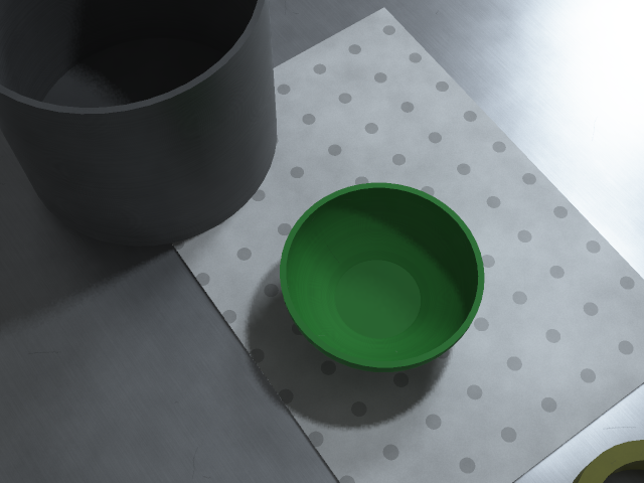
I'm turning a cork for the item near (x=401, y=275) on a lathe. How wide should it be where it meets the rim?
about 12.0 cm

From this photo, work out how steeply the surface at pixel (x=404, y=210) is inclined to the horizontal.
about 63°

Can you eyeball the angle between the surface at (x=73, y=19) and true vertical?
about 0°

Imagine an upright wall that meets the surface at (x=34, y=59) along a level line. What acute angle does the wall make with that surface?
about 0°

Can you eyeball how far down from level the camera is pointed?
about 63°

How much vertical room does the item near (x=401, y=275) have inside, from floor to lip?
about 4.4 cm

